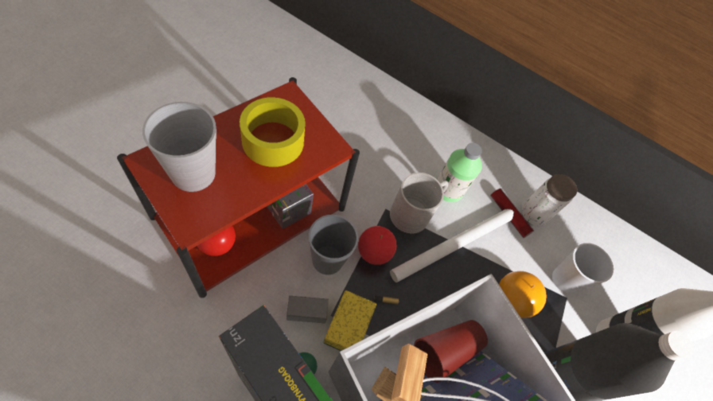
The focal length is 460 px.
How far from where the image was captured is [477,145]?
2.782ft

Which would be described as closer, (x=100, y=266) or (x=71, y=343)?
(x=71, y=343)

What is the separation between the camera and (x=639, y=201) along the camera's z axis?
1.024 metres

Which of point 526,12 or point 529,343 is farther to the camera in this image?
point 526,12

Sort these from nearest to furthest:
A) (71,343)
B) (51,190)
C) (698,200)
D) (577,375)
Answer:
(577,375), (71,343), (51,190), (698,200)

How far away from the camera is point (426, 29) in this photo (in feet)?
3.395

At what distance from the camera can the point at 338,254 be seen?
854 millimetres

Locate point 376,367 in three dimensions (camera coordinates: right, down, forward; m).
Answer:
(0.034, 0.280, 0.766)

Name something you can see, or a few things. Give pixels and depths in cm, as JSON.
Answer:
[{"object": "bottle", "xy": [461, 171], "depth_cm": 86.2}, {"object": "hammer", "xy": [467, 236], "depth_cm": 88.7}]

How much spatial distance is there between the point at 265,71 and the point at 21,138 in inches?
19.71

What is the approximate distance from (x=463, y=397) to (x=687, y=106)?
7.101 feet

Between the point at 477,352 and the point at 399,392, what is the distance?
0.569ft

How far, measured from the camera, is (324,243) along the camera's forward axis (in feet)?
2.773

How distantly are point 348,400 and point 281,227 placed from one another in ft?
1.077

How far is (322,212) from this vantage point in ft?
2.895

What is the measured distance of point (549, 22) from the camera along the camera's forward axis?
2.285 m

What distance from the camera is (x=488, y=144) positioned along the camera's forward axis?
3.420 ft

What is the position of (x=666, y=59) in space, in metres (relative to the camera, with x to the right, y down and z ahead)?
(1.548, -0.705, 2.281)
